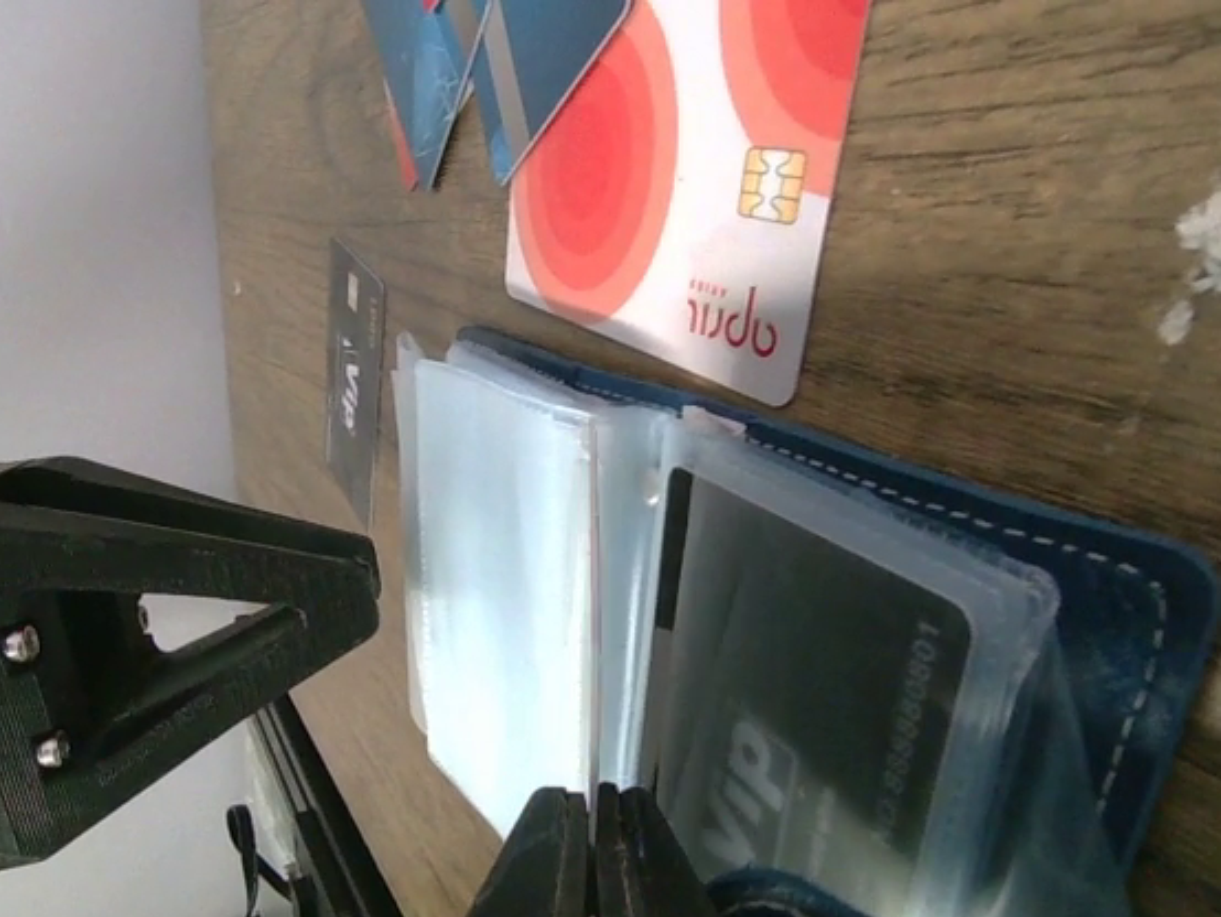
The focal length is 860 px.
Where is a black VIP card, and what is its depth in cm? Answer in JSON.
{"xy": [358, 296], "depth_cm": 26.5}
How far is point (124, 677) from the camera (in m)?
0.189
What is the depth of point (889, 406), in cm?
10.0
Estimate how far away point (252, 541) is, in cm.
18.9
